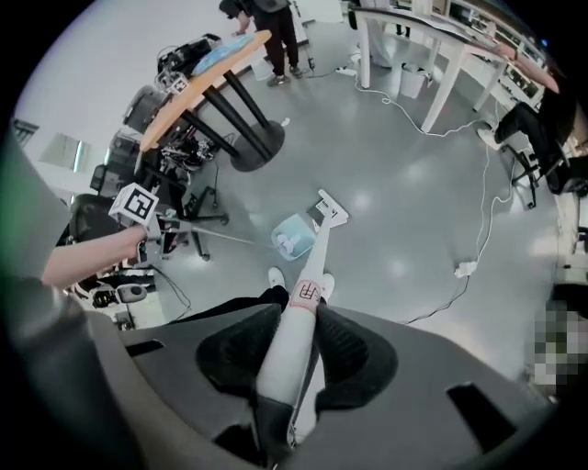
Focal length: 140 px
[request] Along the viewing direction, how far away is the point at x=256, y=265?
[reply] Approx. 103.2 cm.
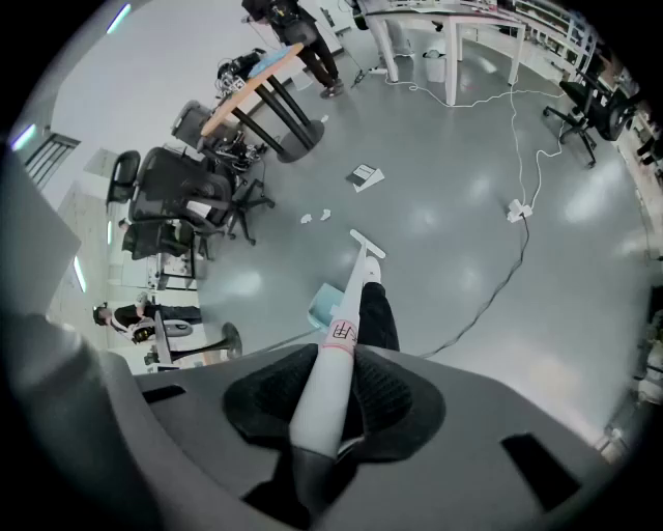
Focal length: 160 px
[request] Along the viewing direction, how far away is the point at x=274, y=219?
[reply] Approx. 138.7 cm.
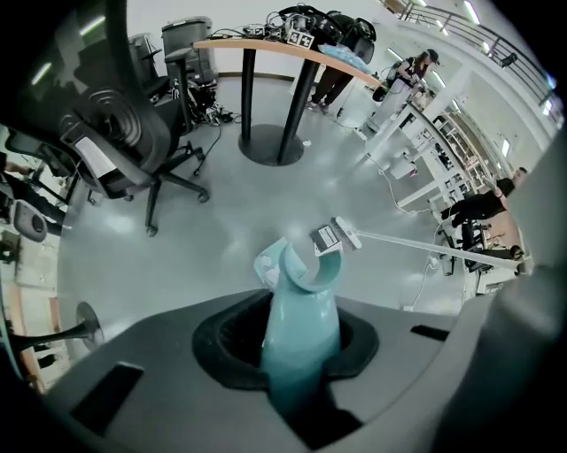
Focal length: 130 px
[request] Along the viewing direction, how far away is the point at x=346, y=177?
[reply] Approx. 118.6 cm.
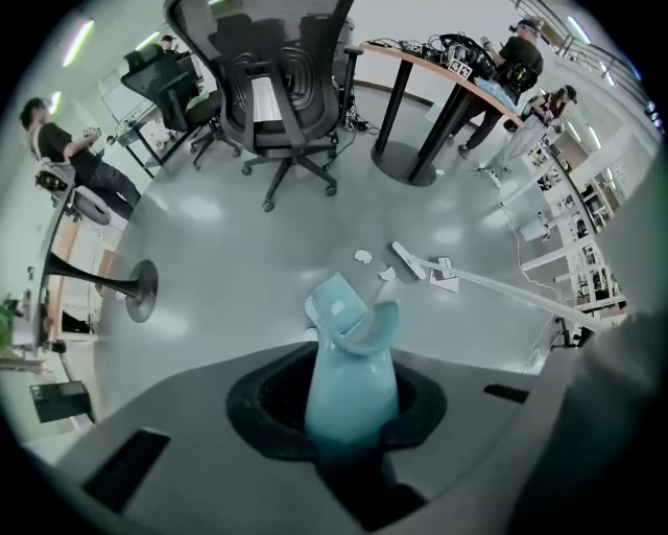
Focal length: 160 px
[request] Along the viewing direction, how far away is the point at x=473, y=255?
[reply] Approx. 93.9 cm.
